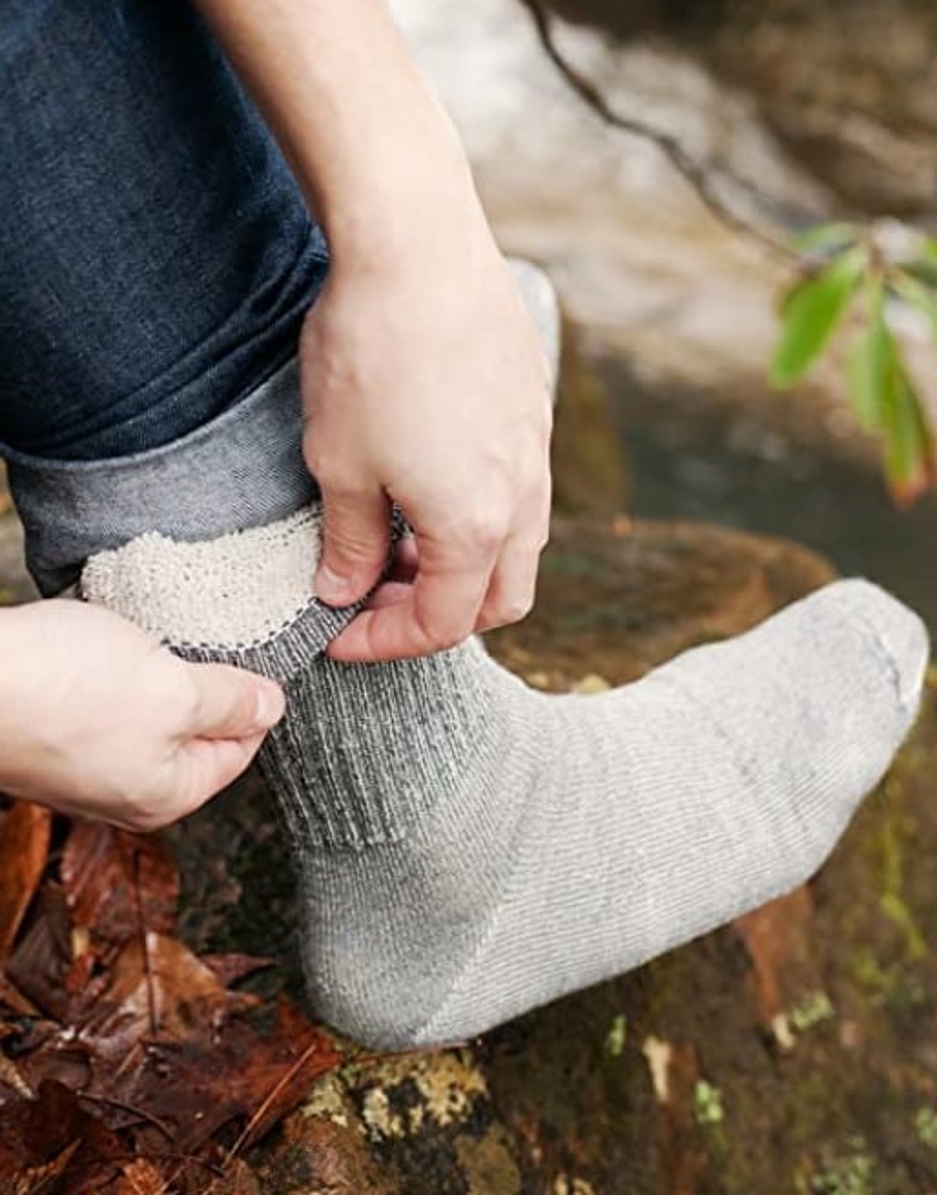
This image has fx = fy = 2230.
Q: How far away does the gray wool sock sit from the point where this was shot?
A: Roughly 833 mm from the viewpoint.
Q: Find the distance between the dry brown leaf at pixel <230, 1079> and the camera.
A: Close to 773 mm.
